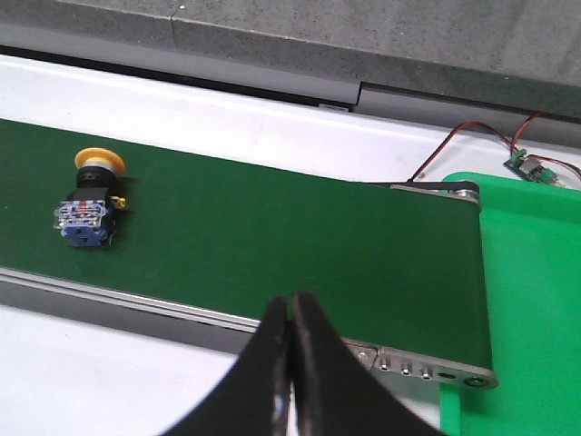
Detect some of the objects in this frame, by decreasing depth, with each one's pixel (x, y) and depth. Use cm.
small green circuit board: [529, 168], 50.6 cm
dark green board: [531, 232], 45.7 cm
orange ring: [107, 156], 36.6 cm
dark green board: [398, 269], 34.3 cm

